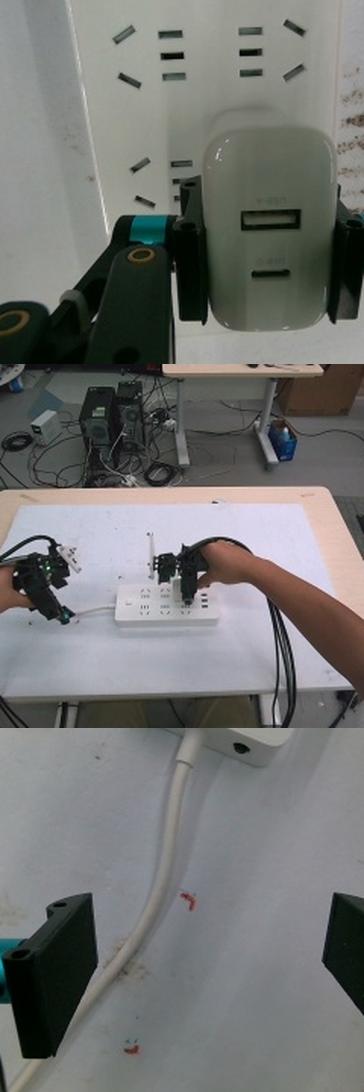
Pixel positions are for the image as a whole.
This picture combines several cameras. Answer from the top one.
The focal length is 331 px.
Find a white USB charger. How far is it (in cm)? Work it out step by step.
Pixel: (269, 241)
Edges: (205, 227), (334, 227)
Size in the image = 334 - 205 = 129 px
True size ≈ 3.0 cm
Depth = focal length × true size / size in the image = 331 × 3.0 / 129 = 7.7 cm
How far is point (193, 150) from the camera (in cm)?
11.5
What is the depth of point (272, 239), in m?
0.08
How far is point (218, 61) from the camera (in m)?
0.11
